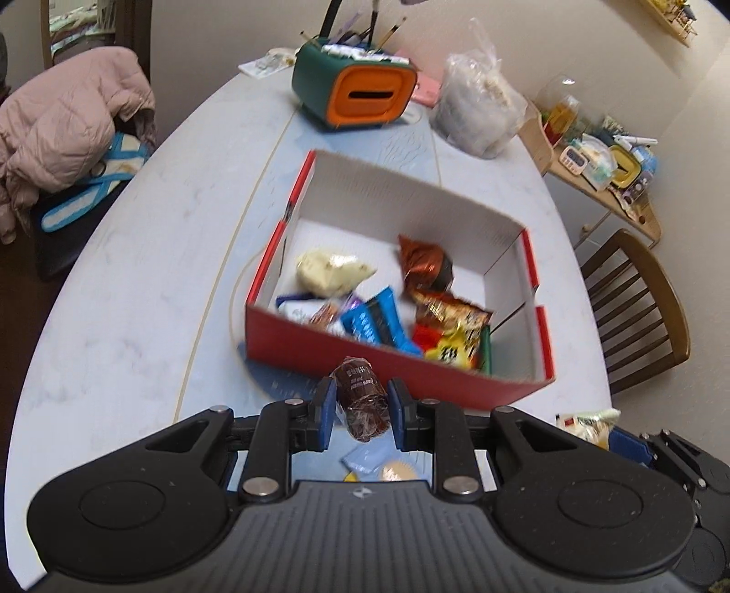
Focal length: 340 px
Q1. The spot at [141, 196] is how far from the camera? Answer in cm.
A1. Somewhere near 37.5cm.

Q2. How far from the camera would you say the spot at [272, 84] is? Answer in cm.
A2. Around 61.4cm.

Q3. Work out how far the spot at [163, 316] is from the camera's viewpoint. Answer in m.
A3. The camera is 0.310m from the spot at [163, 316].

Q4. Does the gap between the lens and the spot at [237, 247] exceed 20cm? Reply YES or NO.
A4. YES

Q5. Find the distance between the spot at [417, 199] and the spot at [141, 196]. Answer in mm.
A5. Looks like 363mm.

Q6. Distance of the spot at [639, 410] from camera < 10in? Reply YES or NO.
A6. NO

